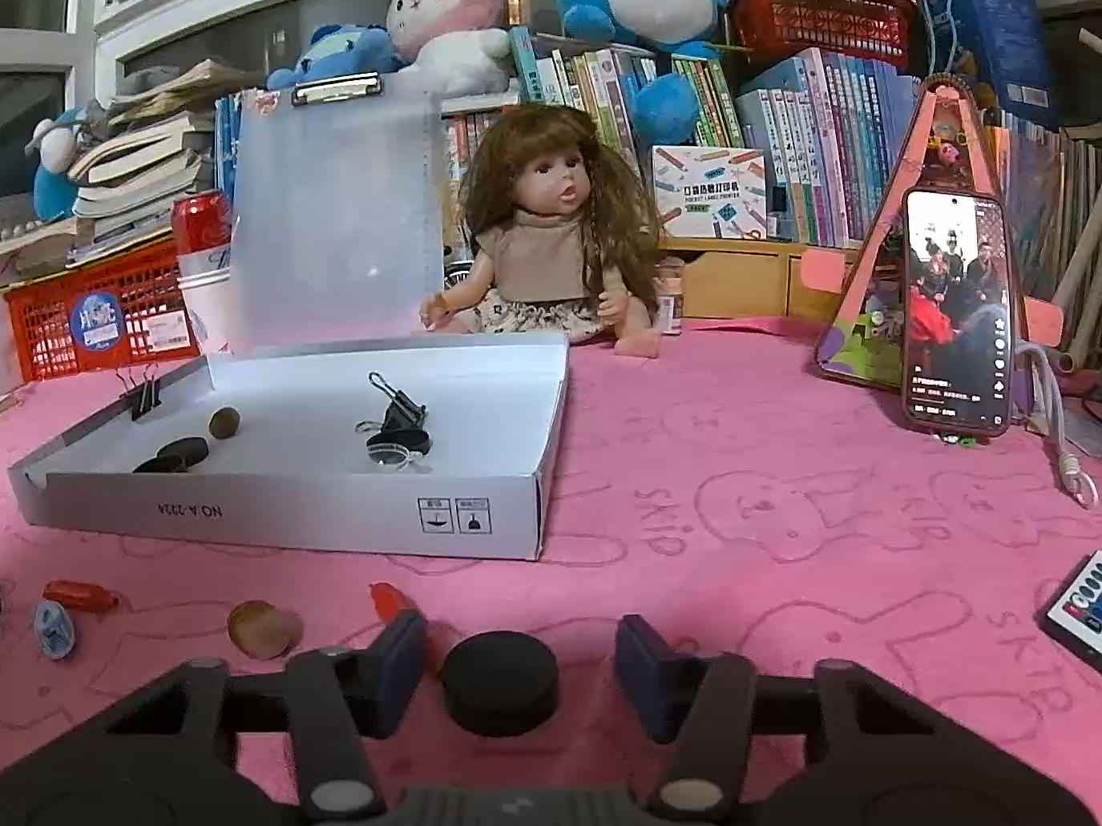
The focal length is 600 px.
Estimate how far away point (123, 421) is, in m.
0.35
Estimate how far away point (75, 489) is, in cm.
24.1
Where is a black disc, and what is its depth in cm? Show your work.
Position in the image: (501, 677)
Edges: (442, 684), (558, 684)
Size in the image = 558 − 442 = 116 px
Actual size ≈ 3.2 cm
Distance = focal length × actual size ÷ size in the image = 600 × 3.2 ÷ 116 = 16.6 cm
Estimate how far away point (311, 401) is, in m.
0.40
